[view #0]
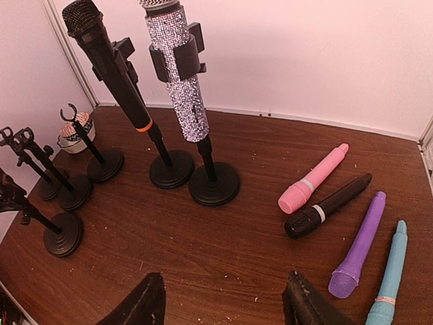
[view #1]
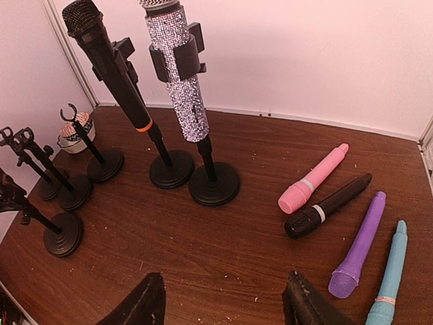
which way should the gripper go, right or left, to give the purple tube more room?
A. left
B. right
A.
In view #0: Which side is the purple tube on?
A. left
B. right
B.
